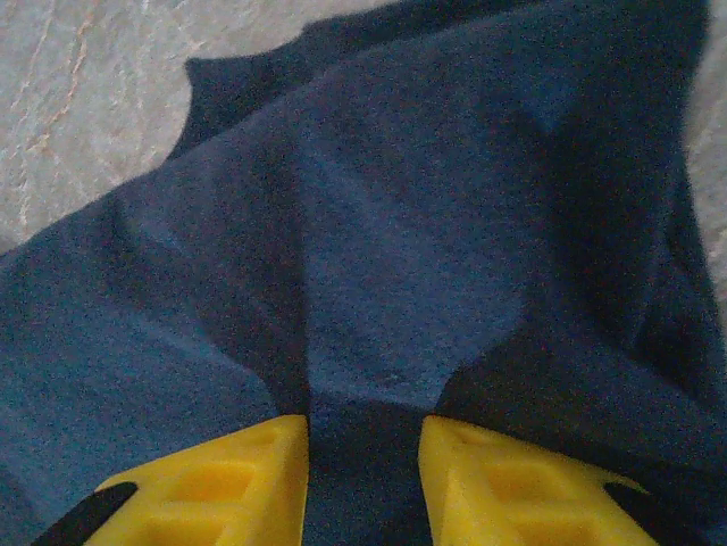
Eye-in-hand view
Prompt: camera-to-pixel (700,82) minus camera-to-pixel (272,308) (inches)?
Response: About -1.3 inches

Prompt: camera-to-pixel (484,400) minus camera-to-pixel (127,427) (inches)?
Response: About -1.7 inches

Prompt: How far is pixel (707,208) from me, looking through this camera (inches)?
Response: About 2.6 inches

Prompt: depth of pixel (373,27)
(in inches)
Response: About 3.1 inches

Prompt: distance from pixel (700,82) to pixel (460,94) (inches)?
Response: About 1.3 inches

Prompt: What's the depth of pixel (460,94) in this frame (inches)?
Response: About 2.9 inches

